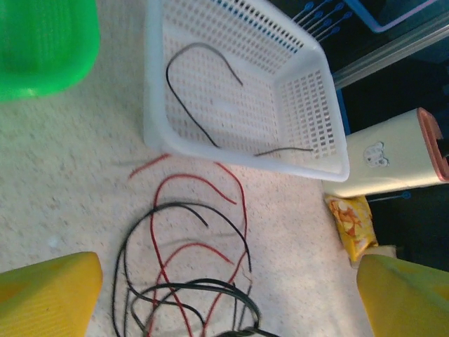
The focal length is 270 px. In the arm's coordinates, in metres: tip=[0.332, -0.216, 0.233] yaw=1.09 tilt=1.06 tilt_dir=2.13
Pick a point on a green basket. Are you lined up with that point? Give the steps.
Green basket: pixel (49, 36)
Where the gripper would land if lowered vertically: (66, 271)
Gap right in the image ≈ -0.065 m
Gap up in the image ≈ 0.198 m
Image right, in the arm's axes = (cos(yaw), sin(yaw)) = (cos(1.09), sin(1.09)) = (0.462, 0.887)
Image up, in the arm's axes = (-sin(yaw), cos(yaw)) = (-0.887, 0.462)
Move = gap right * image right + gap up * image up = -0.065 * (0.462, 0.887) + 0.198 * (-0.887, 0.462) = (-0.206, 0.034) m
New position = tip + move = (0.332, -0.216) + (-0.206, 0.034) = (0.126, -0.182) m
Distance to move = sqrt((-0.206)^2 + 0.034^2) = 0.209 m
Lined up (within 0.02 m)? 0.209 >= 0.02, so no
